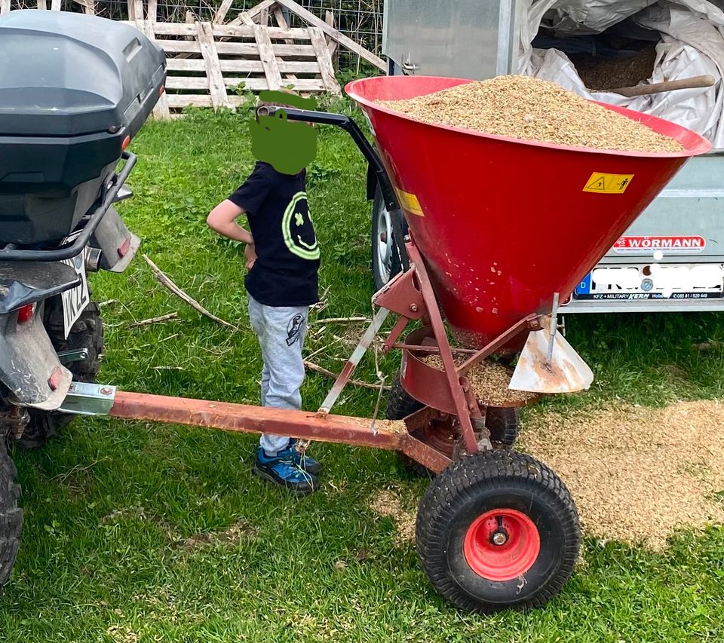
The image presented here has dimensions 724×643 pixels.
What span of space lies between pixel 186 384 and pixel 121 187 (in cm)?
134

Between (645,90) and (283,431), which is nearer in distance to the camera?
(283,431)

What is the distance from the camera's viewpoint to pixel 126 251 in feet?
10.3

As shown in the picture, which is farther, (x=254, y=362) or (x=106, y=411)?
(x=254, y=362)

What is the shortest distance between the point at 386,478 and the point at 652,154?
1728 millimetres

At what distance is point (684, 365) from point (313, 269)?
2.32 m

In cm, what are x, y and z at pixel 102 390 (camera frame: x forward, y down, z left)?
(251, 21, 80)

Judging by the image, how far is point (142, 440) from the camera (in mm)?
3498

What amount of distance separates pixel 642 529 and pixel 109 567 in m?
1.96

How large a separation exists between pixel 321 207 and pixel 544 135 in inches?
154

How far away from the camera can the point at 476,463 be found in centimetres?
256

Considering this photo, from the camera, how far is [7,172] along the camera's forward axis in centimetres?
208

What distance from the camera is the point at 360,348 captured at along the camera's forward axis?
2.74 m

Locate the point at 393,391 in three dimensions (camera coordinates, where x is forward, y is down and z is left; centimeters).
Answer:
(329, 28, -13)

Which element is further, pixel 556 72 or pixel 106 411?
pixel 556 72

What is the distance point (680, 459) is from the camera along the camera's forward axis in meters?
3.52

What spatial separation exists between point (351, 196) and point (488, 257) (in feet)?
13.4

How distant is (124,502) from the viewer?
314 cm

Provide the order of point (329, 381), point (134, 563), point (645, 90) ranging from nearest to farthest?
point (134, 563), point (329, 381), point (645, 90)

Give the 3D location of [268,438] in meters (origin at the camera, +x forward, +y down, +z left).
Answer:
(3.23, 0.47, 0.37)

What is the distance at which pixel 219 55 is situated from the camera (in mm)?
9336

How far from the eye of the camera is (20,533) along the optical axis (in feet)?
7.93

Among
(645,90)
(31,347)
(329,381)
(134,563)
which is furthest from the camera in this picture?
(645,90)
